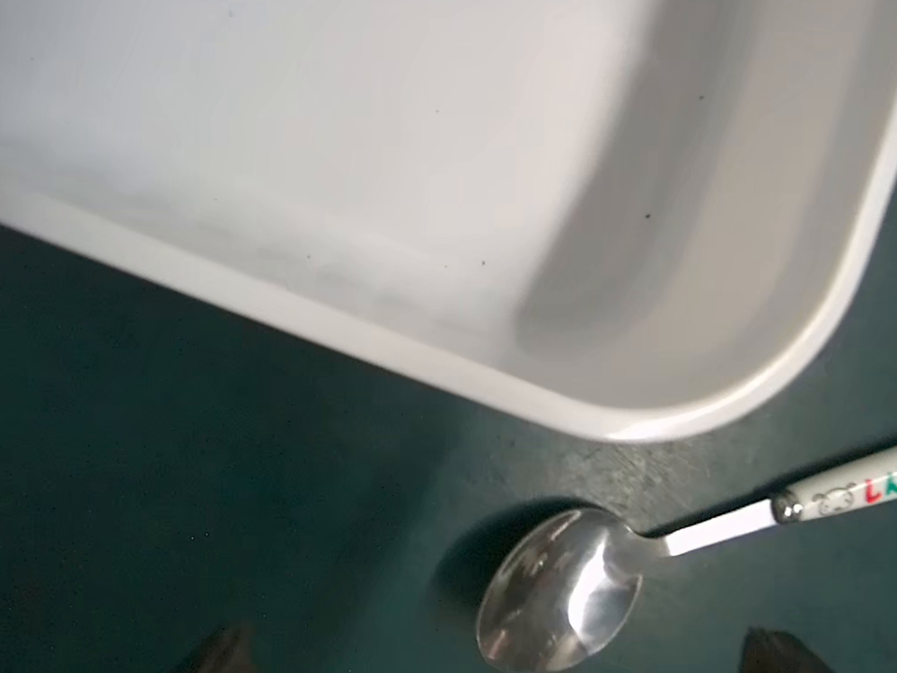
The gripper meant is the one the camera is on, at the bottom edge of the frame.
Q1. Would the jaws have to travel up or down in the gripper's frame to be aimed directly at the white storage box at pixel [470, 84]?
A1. up

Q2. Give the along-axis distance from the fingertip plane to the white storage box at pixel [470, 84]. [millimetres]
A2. approx. 107 mm

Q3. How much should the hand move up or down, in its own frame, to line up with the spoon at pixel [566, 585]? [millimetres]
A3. 34 mm down

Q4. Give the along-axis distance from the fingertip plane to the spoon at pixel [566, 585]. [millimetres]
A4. approx. 45 mm

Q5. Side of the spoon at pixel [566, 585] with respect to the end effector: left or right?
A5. right

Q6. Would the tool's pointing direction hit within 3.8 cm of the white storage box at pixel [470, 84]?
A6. no

